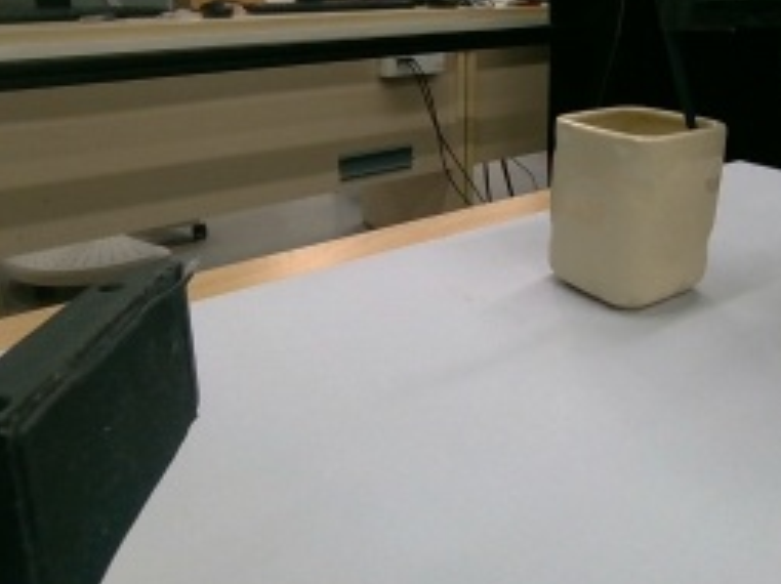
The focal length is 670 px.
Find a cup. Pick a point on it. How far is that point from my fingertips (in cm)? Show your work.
Where the fingertips would meet: at (479, 293), depth ≈ 11.4 cm
Cup: at (634, 164), depth ≈ 36.4 cm
Ahead = object depth - fingertip depth = 36.4 - 11.4 = 25.0 cm
Right of the fingertips ≈ 10.6 cm
Down from the fingertips ≈ -5.4 cm
Total distance = √(ahead² + right² + down²) = √(25.0² + 10.6² + (-5.4)²) = 27.7 cm
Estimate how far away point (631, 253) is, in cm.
38.3
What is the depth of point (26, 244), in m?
1.30
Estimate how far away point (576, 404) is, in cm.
31.8
